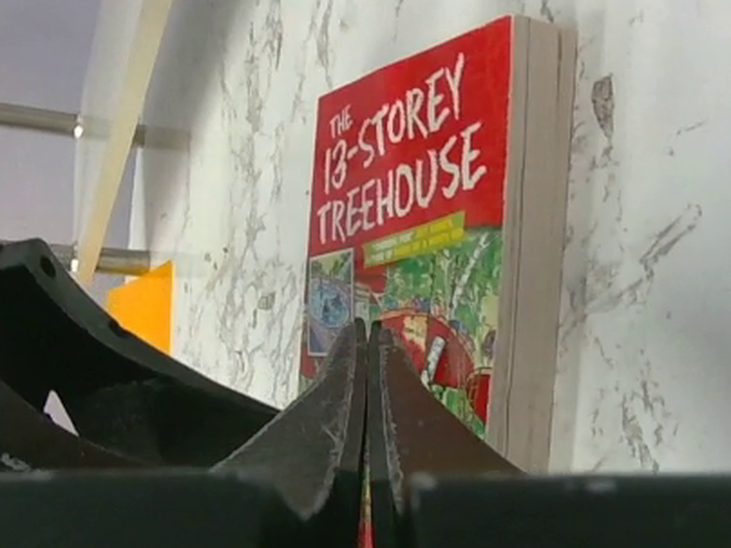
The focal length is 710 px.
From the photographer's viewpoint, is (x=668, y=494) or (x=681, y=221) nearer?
(x=668, y=494)

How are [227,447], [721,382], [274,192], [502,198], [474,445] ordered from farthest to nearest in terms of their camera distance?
1. [274,192]
2. [227,447]
3. [502,198]
4. [721,382]
5. [474,445]

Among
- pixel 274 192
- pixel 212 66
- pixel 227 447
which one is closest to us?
pixel 227 447

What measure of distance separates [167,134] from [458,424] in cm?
59.2

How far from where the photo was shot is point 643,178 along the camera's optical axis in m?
0.157

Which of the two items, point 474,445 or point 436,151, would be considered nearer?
point 474,445

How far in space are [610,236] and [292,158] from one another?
0.710ft

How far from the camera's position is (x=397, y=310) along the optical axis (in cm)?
21.7

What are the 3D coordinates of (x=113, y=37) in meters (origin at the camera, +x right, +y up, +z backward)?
(-0.187, 0.176, -0.520)

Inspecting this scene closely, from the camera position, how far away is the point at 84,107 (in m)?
0.683

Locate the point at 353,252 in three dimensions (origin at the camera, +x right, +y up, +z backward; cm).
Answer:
(-0.4, 0.8, -24.6)

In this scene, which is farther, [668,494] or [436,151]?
[436,151]

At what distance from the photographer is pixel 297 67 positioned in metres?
0.356

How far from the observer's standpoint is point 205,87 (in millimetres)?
523

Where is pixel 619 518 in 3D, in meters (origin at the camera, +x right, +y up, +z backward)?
(0.012, -0.011, -0.033)

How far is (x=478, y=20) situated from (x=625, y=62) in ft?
0.220

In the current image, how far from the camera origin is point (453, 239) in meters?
0.191

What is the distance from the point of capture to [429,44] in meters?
0.242

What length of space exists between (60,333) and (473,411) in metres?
0.130

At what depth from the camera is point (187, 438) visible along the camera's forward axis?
0.763 ft

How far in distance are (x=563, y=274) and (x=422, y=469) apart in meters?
0.113

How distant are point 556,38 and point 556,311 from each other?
70 millimetres

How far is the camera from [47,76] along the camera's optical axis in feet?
2.530
